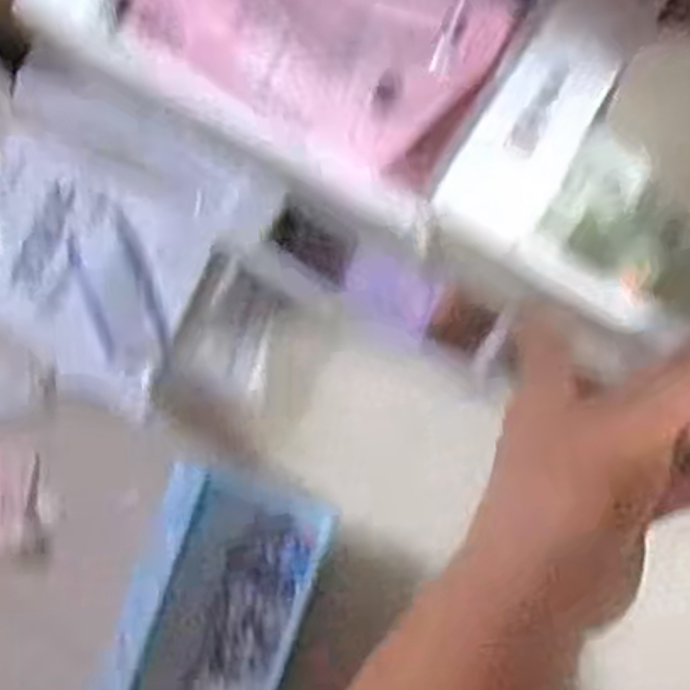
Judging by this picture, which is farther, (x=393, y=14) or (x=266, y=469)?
(x=266, y=469)

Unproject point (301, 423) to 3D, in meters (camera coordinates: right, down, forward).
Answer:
(-0.047, 0.086, 1.231)

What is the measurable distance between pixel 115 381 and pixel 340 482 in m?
0.292

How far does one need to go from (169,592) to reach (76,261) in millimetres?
347

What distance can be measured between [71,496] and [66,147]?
1.242ft

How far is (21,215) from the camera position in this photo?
1.144m

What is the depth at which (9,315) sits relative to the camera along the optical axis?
1160mm

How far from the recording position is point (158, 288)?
111.8 centimetres

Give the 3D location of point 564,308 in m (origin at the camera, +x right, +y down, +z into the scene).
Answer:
(0.078, -0.013, 0.403)

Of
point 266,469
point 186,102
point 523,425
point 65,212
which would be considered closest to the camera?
point 523,425

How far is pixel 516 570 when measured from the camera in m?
0.348

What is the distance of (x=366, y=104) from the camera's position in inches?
16.72

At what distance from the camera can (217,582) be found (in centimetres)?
116.6

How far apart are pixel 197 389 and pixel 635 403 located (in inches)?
34.79

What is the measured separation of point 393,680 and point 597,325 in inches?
5.58

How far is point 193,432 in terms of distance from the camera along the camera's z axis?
1.233 m

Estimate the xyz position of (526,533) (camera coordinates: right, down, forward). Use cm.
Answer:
(5.7, 5.9, 35.1)

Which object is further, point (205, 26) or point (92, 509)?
point (92, 509)

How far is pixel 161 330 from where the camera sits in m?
1.108

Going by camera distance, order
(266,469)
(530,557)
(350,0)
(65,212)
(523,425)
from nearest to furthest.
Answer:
(530,557), (523,425), (350,0), (65,212), (266,469)

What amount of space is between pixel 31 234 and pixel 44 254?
2.4cm

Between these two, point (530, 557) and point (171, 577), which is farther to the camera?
point (171, 577)

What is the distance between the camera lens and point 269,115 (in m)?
0.440
